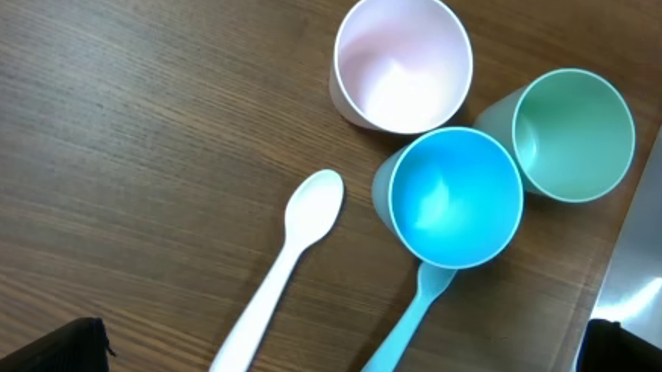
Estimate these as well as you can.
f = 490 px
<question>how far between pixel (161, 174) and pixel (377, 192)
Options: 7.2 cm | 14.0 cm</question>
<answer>14.0 cm</answer>
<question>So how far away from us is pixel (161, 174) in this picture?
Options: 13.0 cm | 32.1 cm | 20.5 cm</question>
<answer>32.1 cm</answer>
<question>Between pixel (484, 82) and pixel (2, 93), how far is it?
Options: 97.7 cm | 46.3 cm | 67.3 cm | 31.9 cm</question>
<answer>31.9 cm</answer>
